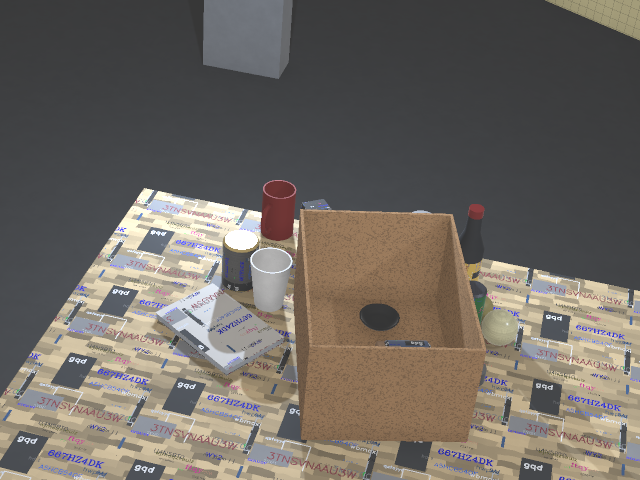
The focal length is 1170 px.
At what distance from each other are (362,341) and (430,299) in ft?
0.657

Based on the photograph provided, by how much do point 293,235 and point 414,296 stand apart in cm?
32.6

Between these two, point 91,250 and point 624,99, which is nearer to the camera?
point 91,250

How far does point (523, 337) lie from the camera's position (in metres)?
2.357

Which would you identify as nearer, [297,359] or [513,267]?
[297,359]

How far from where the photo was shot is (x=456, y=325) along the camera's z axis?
2206mm

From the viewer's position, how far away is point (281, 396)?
7.117 ft

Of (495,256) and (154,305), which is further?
(495,256)

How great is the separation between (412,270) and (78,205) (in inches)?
70.22

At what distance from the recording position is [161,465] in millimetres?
2012

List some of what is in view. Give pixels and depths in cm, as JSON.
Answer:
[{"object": "cup", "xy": [270, 277], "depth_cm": 229.4}, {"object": "mug", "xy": [278, 210], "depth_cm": 250.8}]

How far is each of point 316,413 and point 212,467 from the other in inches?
7.94

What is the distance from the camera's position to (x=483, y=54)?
4.949m

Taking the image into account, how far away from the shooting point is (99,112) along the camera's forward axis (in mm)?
4336

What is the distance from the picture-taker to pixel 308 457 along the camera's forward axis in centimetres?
205.2

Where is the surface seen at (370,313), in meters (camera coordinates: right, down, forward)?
(0.102, 0.148, 2.368)

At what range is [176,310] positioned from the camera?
232.1 centimetres

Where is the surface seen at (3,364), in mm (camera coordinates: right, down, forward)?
(-870, 342, 3225)
